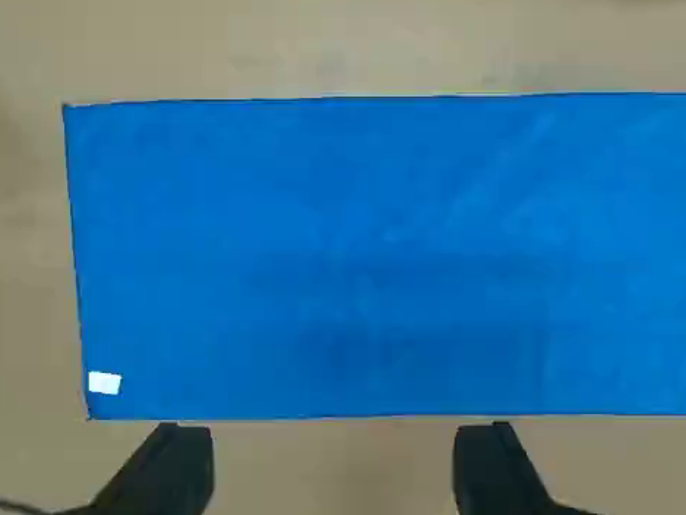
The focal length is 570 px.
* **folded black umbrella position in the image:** Not found
* **the point at (x=458, y=63) / the whole towel at (x=421, y=259) distance:** 20.1cm
